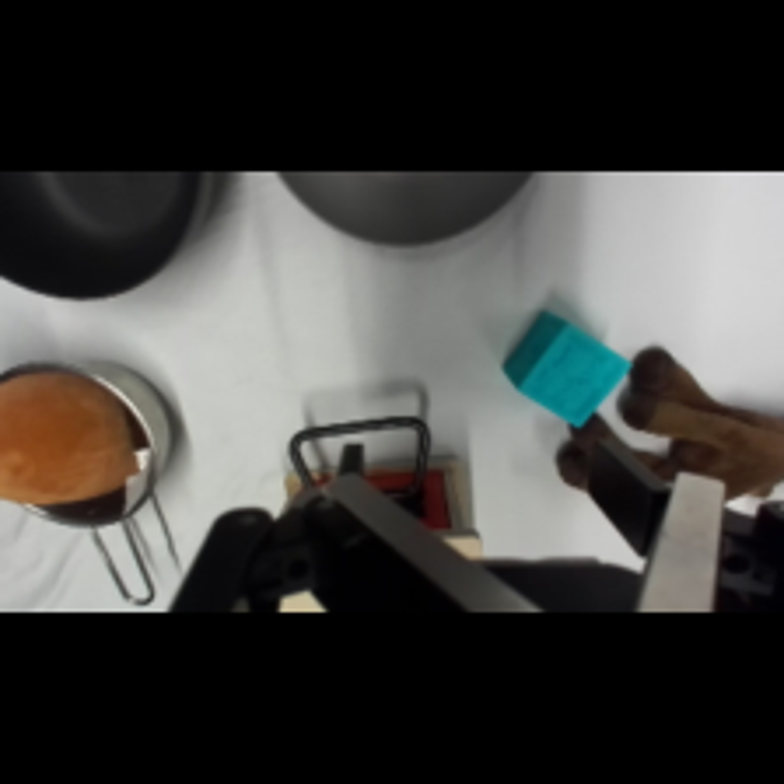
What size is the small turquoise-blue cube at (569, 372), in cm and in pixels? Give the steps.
Physical size ≈ 6.9 cm
Edges: (524, 342), (608, 398)
Size in pixels = √((608 − 524)² + (398 − 342)²) = 101 px
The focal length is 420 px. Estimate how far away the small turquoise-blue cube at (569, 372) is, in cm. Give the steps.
Depth = focal length × physical size ÷ size in pixels = 420 × 6.9 ÷ 101 = 28.7 cm
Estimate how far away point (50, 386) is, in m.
0.284
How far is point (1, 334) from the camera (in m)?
0.335
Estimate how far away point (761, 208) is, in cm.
29.5
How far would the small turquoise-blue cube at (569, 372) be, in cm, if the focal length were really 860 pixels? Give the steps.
Depth = focal length × physical size ÷ size in pixels = 860 × 6.9 ÷ 101 = 58.8 cm
